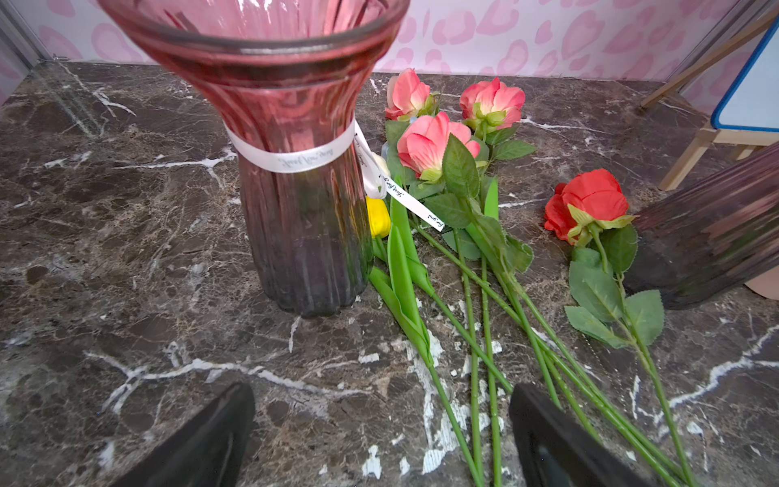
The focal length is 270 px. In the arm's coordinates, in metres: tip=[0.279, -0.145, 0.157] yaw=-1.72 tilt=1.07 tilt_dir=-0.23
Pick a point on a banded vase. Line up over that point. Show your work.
Banded vase: at (294, 190)
Where the gripper would land: (351, 420)
Error right in the picture ≈ -0.043 m
Error up in the picture ≈ 0.082 m
Picture right, in the arm's axes = (cos(yaw), sin(yaw)) = (cos(-1.72), sin(-1.72)) = (-0.149, -0.989)
Picture up, in the arm's axes = (-sin(yaw), cos(yaw)) = (0.989, -0.149)
Move = error right × picture right + error up × picture up = -0.043 × (-0.149, -0.989) + 0.082 × (0.989, -0.149) = (0.088, 0.030) m
New position = tip + move = (0.279, -0.145) + (0.088, 0.030) = (0.367, -0.115) m
Distance to move = √(0.088² + 0.030²) = 0.093 m
Lined up before the move (within 0.02 m)? 0.093 ≥ 0.02, so no
